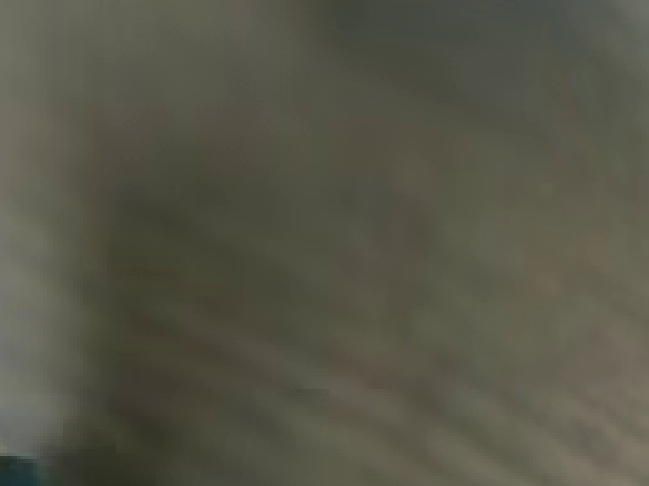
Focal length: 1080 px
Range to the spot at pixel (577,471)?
0.279 meters

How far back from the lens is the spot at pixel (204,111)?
0.263 meters

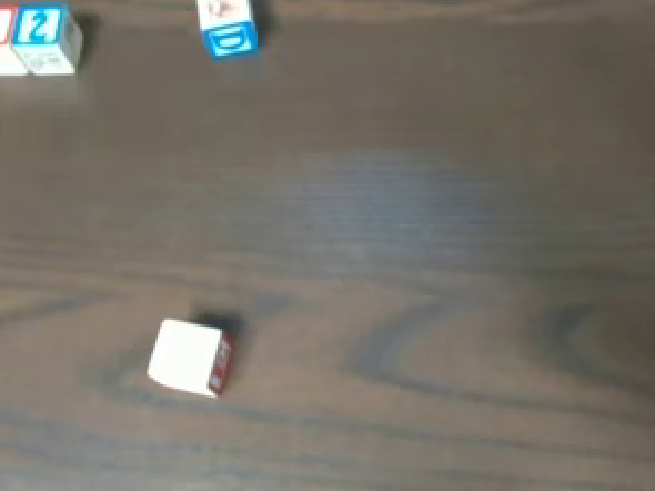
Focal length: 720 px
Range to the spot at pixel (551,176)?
0.404 meters

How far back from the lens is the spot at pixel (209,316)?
0.390 meters

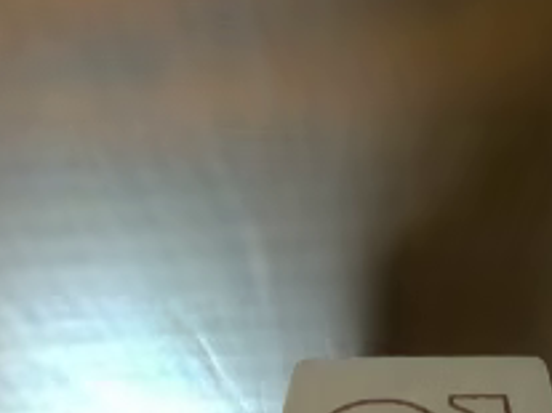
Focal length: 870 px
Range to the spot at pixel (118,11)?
0.114 meters

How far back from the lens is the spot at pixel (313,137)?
0.114 meters

